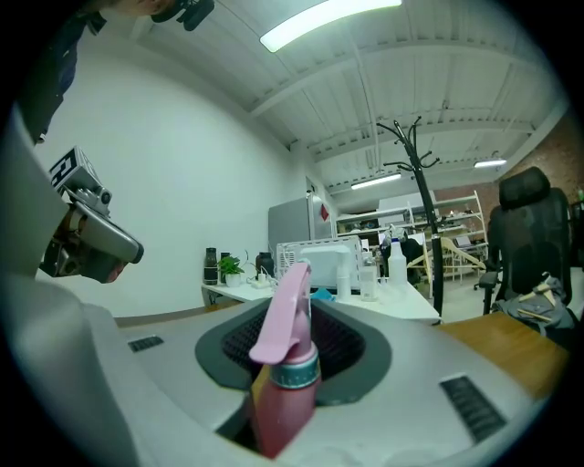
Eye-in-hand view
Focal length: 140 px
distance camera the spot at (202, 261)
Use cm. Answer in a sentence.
The distance from the camera to the spot at (202, 261) is 87.1 cm.
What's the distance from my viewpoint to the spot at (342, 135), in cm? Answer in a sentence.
From where the picture was taken, the spot at (342, 135) is about 200.5 cm away.
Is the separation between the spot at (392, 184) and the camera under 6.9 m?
Yep
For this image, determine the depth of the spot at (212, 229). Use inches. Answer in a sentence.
Measured from the camera, the spot at (212, 229) is 38.5 in away.
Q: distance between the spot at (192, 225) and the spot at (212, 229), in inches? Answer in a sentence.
Measured in 3D, the distance from the spot at (192, 225) to the spot at (212, 229) is 6.0 in.
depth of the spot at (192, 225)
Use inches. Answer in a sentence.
Looking through the camera, the spot at (192, 225) is about 33.6 in away.
